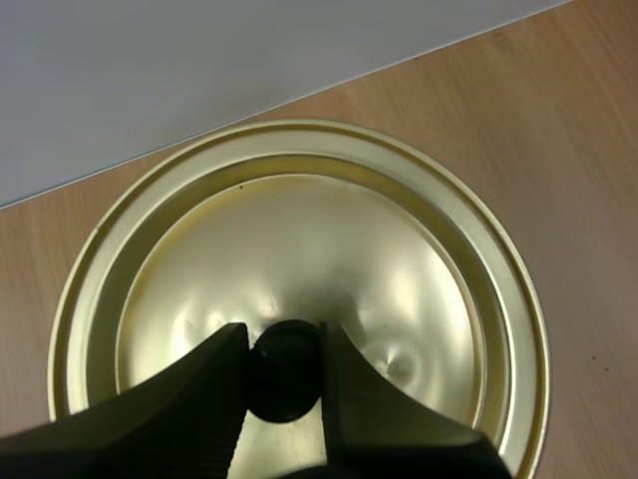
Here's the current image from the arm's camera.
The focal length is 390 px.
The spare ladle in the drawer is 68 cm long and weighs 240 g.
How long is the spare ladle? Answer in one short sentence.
The spare ladle is 68 cm long.
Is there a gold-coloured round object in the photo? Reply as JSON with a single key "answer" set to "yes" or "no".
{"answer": "yes"}
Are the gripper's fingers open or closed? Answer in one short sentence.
The gripper is closed on a dark round object.
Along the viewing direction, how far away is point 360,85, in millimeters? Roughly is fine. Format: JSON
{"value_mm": 310}
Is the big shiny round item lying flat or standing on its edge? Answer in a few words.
lying flat
